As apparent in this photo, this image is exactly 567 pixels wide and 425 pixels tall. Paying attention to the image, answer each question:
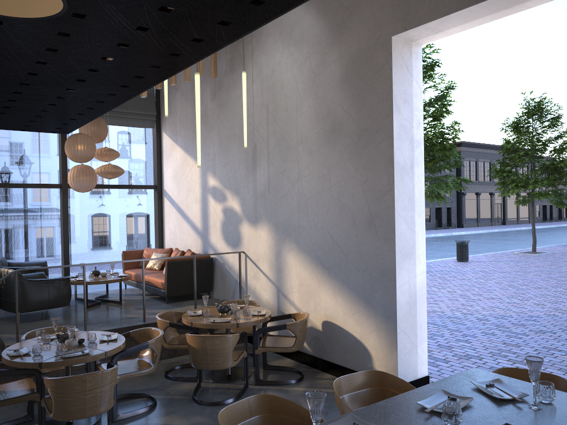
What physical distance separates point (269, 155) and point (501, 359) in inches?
166

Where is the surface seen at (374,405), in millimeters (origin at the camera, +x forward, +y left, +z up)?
(2312, -426, -911)

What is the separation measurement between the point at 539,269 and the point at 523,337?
29.4 ft

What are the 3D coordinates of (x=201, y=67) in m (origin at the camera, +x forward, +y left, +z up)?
(7.58, 1.26, 2.24)

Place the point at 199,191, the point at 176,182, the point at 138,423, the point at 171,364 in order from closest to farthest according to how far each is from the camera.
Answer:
1. the point at 138,423
2. the point at 171,364
3. the point at 199,191
4. the point at 176,182

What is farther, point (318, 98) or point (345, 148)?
point (318, 98)

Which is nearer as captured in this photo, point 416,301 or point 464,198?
point 416,301

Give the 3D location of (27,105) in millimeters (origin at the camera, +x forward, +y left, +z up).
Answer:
(1206, 627, 262)

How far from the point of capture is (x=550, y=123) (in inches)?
768

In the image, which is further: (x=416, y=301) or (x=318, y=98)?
(x=318, y=98)

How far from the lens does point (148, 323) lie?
6.60m

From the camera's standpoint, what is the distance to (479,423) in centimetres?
211

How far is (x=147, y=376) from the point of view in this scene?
19.9 feet

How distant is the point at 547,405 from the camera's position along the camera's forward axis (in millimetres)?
2273

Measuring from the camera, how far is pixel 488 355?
6804mm

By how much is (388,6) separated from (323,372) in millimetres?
4295

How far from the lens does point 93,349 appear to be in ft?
15.1

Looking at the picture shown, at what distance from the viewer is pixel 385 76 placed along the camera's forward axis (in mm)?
5224

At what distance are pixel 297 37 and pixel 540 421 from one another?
5436 mm

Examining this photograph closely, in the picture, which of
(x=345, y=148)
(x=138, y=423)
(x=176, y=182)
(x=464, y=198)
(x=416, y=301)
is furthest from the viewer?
(x=464, y=198)

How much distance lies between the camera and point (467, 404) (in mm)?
2274

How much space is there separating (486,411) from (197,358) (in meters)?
3.45

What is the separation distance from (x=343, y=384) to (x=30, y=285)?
5404 mm
